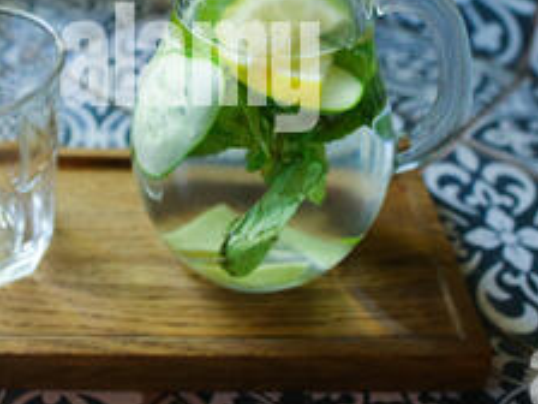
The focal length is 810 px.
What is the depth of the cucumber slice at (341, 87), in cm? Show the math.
Endpoints: (336, 66), (336, 113)
Actual span ≈ 2.2 cm
Apparent span = 113 - 66 = 47 px
Distance = focal length · actual span / apparent span = 810 · 2.2 / 47 = 37.9 cm
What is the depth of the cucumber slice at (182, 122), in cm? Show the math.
Endpoints: (180, 51), (157, 179)
Actual span ≈ 6.2 cm
Apparent span = √((180 - 157)² + (179 - 51)²) = 130 px
Distance = focal length · actual span / apparent span = 810 · 6.2 / 130 = 38.6 cm
